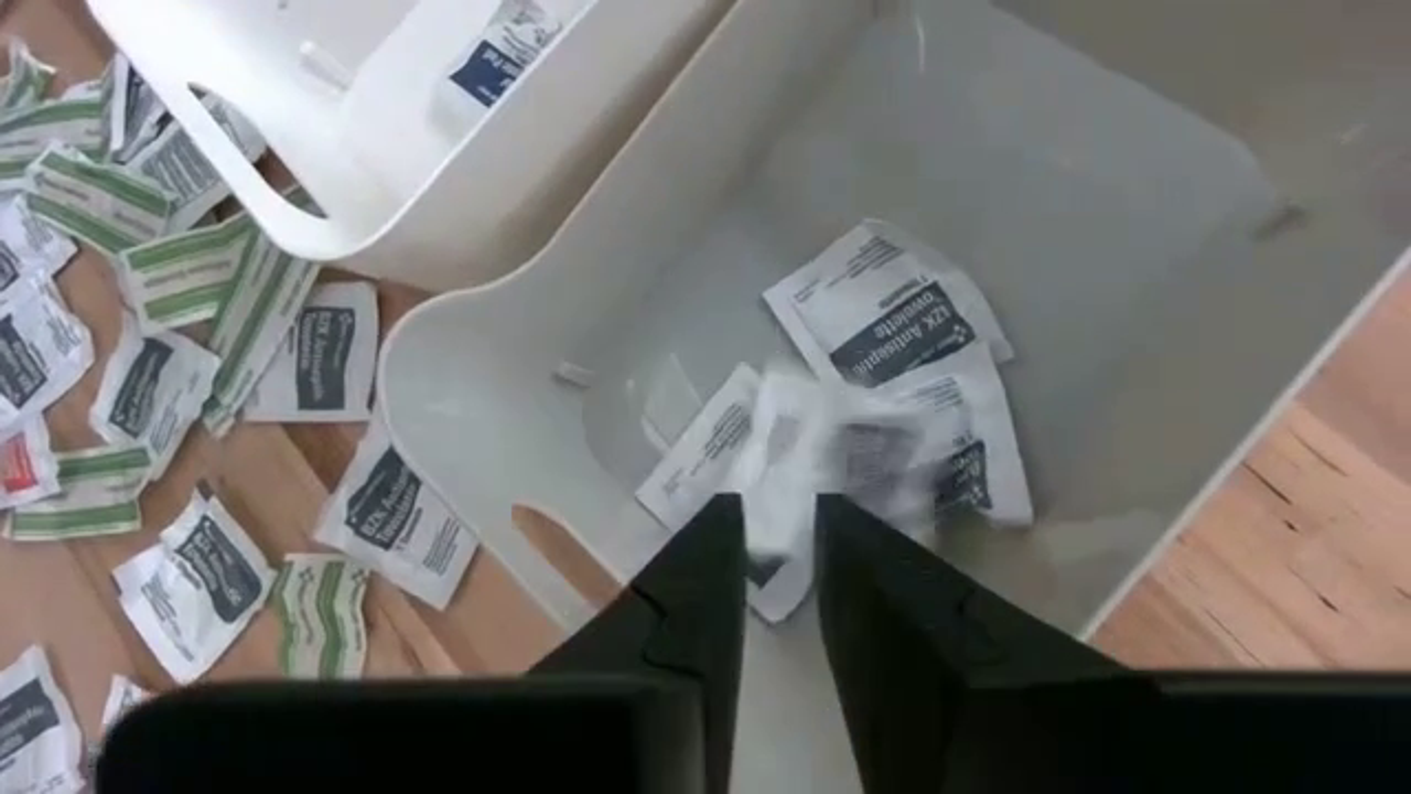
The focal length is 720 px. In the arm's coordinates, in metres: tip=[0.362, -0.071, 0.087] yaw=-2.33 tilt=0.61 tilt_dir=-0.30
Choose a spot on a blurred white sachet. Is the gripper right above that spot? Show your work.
Blurred white sachet: at (849, 448)
Spot straight below the gripper: (859, 519)
Offset right in the image ≈ -0.001 m
Offset up in the image ≈ 0.018 m
Image right, in the arm's axes = (cos(yaw), sin(yaw)) = (cos(-2.33), sin(-2.33)) = (-0.688, -0.725)
Image up, in the arm's axes = (-sin(yaw), cos(yaw)) = (0.725, -0.688)
Move = offset right × image right + offset up × image up = -0.001 × (-0.688, -0.725) + 0.018 × (0.725, -0.688) = (0.014, -0.012) m
Target = tip + move = (0.362, -0.071) + (0.014, -0.012) = (0.376, -0.083) m
Length of the move = √(0.014² + (-0.012)²) = 0.018 m
Lined up (within 0.02 m)? 0.018 < 0.02, so yes
